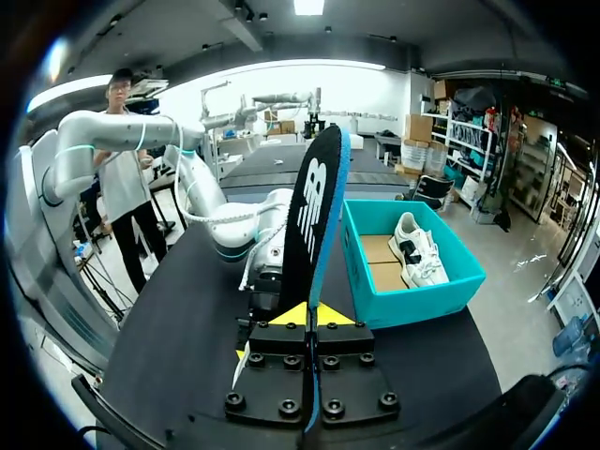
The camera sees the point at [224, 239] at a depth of 379 millimetres.
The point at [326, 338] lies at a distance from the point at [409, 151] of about 2729 millimetres.
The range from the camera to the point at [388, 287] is 484 millimetres.
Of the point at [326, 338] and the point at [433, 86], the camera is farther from the point at [433, 86].
